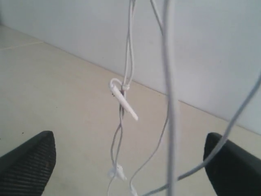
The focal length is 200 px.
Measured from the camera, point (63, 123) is 413 mm away.
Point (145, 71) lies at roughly 555 mm from the camera.
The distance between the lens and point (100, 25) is 600 mm.
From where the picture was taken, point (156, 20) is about 474 mm away.
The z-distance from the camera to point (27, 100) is 479 mm.
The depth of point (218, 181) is 104 mm.
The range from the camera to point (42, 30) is 821 mm.
